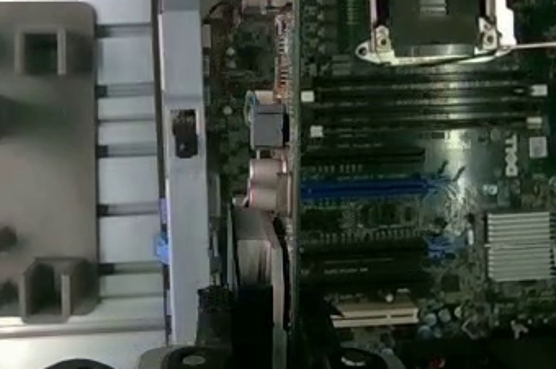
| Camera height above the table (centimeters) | 43.0 |
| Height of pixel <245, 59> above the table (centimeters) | 1.8 |
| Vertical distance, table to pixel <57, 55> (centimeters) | 2.2 |
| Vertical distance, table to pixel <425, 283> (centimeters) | 1.6 |
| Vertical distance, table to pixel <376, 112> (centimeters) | 1.7 |
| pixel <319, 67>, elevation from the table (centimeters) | 1.6 |
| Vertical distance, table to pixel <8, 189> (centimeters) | 0.0 |
